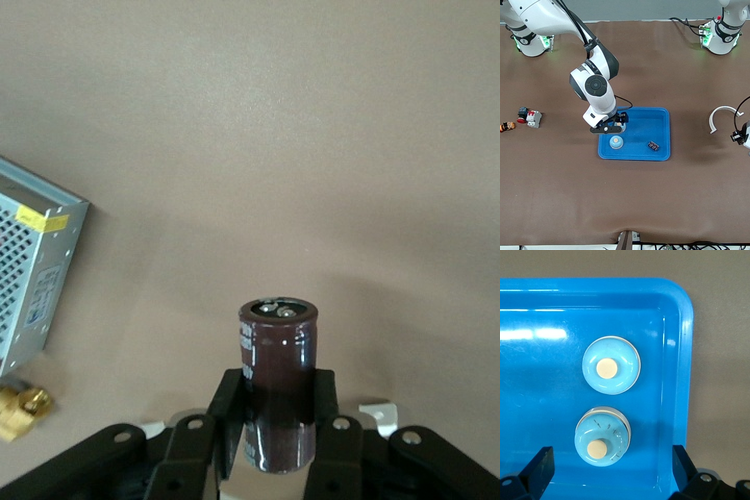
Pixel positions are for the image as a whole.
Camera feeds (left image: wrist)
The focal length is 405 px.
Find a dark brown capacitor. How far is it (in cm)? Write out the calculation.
Pixel: (277, 349)
Endpoints: (277, 297), (277, 473)
Size in pixels = 473 − 297 = 176 px
Actual size ≈ 6.7 cm
Depth = focal length × actual size ÷ size in pixels = 405 × 6.7 ÷ 176 = 15.4 cm
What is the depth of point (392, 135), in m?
0.241
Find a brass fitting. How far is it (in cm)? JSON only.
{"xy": [8, 409], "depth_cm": 29.7}
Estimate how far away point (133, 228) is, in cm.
27.5
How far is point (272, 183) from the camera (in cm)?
25.6
